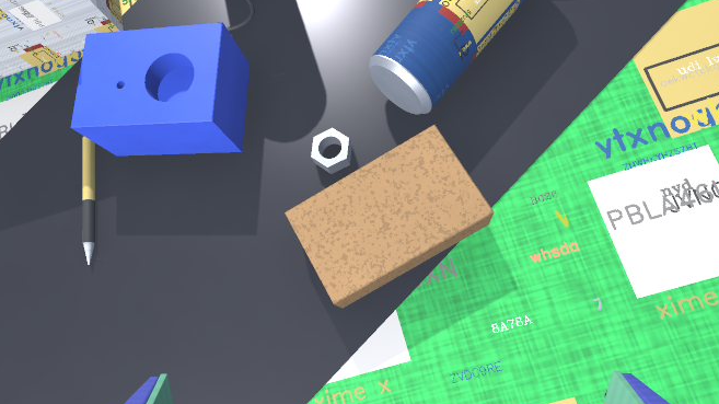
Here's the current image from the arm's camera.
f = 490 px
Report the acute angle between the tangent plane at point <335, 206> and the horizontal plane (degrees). 0
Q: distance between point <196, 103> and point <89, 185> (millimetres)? 123
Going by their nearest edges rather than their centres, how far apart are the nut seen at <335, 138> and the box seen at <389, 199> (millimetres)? 19
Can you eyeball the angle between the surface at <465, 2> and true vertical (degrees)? 73
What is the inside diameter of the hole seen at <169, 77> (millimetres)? 36
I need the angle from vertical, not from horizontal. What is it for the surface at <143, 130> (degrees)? 0
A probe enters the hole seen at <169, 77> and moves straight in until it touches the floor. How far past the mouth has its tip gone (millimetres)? 17
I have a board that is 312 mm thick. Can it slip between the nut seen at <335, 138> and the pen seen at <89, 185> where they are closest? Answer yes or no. no
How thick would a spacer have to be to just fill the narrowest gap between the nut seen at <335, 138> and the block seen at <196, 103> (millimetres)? 58
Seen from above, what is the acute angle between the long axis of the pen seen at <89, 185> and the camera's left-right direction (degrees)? 82
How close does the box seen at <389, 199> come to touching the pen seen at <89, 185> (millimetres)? 158
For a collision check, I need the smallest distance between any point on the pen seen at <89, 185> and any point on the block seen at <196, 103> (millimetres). 17
